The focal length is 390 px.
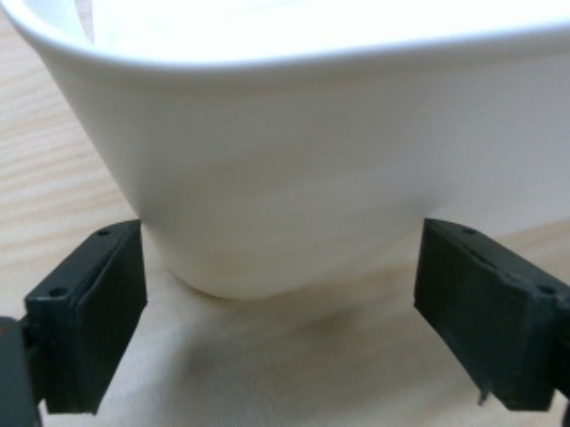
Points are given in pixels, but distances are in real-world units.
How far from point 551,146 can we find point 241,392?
0.102 metres

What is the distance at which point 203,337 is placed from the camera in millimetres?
121

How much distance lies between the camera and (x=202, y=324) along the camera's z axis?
4.84 inches

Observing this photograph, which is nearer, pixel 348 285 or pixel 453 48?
pixel 453 48

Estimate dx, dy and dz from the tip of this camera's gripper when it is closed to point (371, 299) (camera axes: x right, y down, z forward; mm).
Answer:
(29, 21, 16)

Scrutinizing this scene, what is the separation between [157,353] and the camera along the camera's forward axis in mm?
117

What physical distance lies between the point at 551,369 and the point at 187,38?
0.209m

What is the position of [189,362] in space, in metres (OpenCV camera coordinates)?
(-0.029, 0.046, 0.116)

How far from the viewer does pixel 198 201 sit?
9.5 cm

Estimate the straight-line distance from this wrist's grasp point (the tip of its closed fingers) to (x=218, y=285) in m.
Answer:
0.028

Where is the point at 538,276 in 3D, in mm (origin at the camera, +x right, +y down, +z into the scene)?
(46, 12, 75)

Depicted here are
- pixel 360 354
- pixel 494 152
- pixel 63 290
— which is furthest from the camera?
pixel 360 354

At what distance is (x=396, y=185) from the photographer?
0.090 metres

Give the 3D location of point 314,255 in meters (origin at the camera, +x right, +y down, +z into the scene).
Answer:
(0.007, 0.011, 0.102)

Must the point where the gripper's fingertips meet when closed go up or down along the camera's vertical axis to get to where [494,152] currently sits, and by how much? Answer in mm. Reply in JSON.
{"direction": "up", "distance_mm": 21}

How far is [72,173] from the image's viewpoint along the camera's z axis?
155 millimetres

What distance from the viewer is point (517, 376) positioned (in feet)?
0.238

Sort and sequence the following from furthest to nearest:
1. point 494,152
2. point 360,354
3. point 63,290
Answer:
point 360,354 > point 494,152 > point 63,290

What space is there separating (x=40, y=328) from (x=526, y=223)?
143 millimetres

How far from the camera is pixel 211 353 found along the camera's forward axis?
0.118 m

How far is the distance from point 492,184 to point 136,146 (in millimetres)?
86

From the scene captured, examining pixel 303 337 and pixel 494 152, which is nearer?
pixel 494 152

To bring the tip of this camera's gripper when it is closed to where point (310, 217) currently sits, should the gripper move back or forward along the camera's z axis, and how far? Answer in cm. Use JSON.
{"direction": "back", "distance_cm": 2.5}

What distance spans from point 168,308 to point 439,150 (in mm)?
93

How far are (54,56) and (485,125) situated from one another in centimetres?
8.0

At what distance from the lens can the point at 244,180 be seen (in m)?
0.076

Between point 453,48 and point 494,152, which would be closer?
point 453,48
